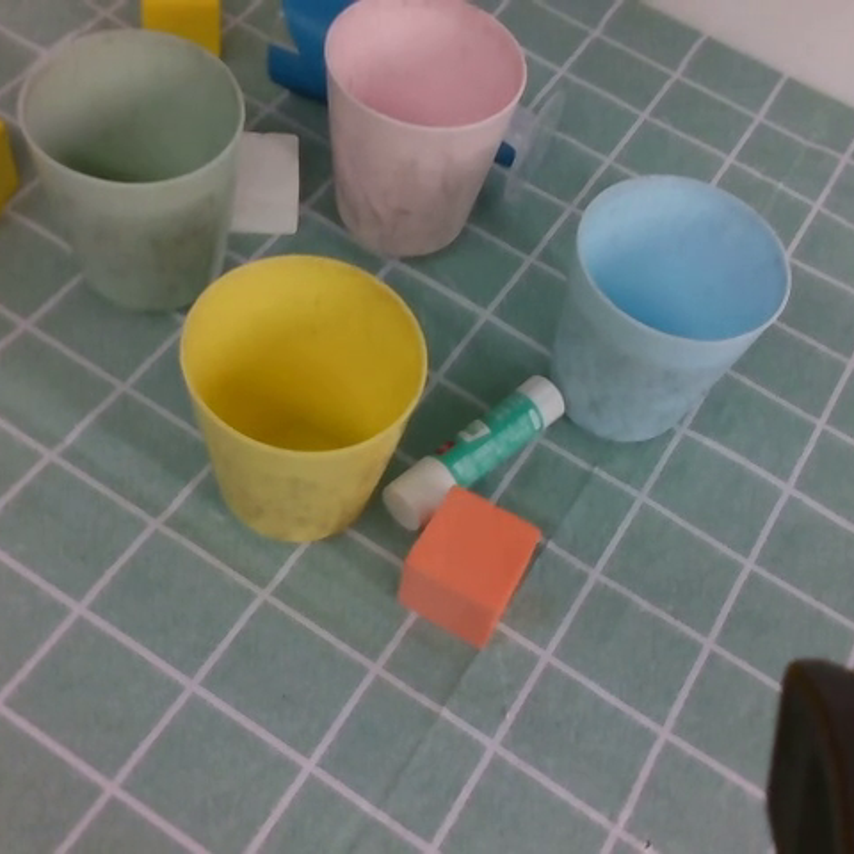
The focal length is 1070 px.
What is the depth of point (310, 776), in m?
0.361
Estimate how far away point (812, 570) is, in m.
0.432
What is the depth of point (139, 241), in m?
0.407
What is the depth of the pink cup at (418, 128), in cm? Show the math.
Actual span ~ 7.0 cm
Endpoints: (331, 128), (506, 128)
Span in pixels = 506 - 331 = 175 px
Distance from the camera = focal length * actual span / span in pixels = 1070 * 7.0 / 175 = 42.8 cm
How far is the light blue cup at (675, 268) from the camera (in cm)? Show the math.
Actual span ~ 9.9 cm
Endpoints: (563, 392), (739, 199)
Span in pixels = sqrt((739 - 563)**2 + (392 - 199)**2) = 261 px
Distance from the camera = focal length * actual span / span in pixels = 1070 * 9.9 / 261 = 40.6 cm
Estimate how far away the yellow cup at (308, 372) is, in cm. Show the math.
Actual span ~ 9.7 cm
Endpoints: (272, 258), (354, 517)
Span in pixels = sqrt((354 - 272)**2 + (517 - 258)**2) = 272 px
Distance from the camera = focal length * actual span / span in pixels = 1070 * 9.7 / 272 = 38.2 cm
